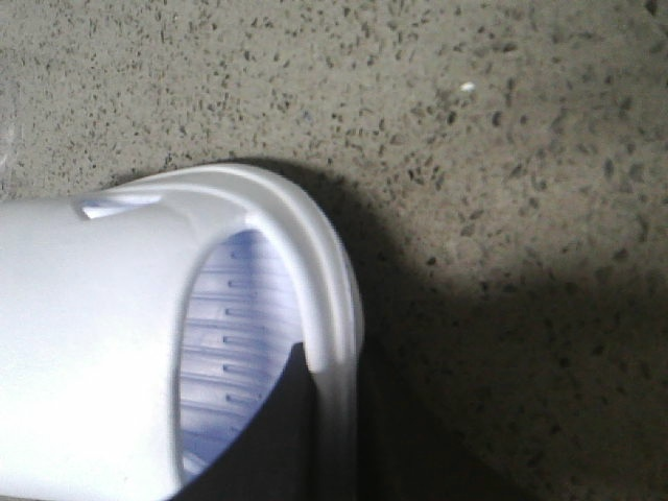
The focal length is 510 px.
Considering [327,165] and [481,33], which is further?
[327,165]

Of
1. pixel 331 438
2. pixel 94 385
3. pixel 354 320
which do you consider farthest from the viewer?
pixel 94 385

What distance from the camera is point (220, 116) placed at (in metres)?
0.165

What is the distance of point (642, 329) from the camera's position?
0.320ft

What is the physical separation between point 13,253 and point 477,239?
132 mm

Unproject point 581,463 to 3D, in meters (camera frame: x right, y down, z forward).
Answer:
(0.049, 0.045, 0.104)

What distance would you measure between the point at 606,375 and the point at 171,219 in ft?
0.358

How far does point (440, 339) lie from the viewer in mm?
122

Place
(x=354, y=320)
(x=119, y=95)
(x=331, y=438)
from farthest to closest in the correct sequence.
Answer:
(x=119, y=95) > (x=354, y=320) > (x=331, y=438)

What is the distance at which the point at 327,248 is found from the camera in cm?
11.5

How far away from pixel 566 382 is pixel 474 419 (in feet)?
0.075

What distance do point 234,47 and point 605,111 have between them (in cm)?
10.9

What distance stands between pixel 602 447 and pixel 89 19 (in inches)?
8.98

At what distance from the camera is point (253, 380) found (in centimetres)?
14.5

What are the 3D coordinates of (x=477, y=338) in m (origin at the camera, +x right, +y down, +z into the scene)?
(0.032, 0.023, 0.117)

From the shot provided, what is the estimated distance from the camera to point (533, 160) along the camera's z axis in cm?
10.8

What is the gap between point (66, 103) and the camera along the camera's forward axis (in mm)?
222

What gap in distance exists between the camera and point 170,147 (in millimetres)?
181

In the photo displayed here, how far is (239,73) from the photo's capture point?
159 mm

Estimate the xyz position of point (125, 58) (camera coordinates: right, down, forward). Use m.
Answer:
(-0.080, -0.068, 0.195)

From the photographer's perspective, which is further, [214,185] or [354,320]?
[214,185]

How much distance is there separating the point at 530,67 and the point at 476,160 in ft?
0.071

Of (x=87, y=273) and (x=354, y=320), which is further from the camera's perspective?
(x=87, y=273)
